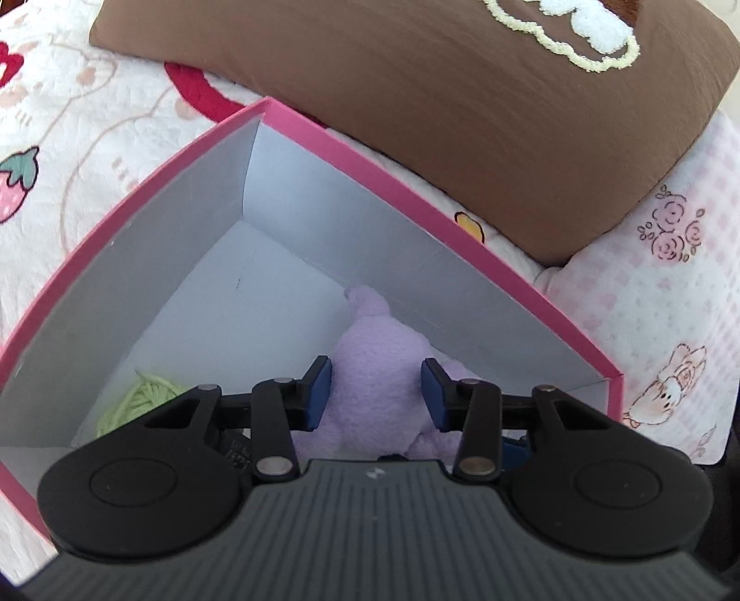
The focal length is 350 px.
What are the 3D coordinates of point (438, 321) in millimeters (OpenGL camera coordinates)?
(44, -24, -234)

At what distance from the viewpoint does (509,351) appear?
0.224m

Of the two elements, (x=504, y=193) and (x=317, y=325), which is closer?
(x=317, y=325)

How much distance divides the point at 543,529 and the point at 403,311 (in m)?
0.203

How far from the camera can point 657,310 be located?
0.848 ft

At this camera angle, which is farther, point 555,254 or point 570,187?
point 555,254

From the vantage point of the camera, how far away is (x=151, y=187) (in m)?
0.110

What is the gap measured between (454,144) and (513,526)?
0.288 metres

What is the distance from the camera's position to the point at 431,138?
280 mm

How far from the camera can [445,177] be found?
1.013ft

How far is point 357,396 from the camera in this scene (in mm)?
142

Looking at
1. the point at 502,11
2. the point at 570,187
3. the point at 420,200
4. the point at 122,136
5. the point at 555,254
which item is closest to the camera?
the point at 420,200

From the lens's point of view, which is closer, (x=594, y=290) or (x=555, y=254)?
(x=594, y=290)

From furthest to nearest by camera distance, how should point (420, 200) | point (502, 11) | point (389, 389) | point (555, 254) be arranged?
point (555, 254) → point (502, 11) → point (420, 200) → point (389, 389)

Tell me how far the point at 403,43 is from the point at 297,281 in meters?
0.204

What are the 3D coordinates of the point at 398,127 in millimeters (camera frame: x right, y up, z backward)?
(21, 138, -280)

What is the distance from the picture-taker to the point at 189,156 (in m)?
0.123

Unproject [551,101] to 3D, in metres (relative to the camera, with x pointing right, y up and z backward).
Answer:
(0.141, 0.147, -0.221)

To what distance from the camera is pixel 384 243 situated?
0.198 m

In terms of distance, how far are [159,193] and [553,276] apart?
345 millimetres

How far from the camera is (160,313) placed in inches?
7.33

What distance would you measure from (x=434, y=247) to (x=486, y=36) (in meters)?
0.179
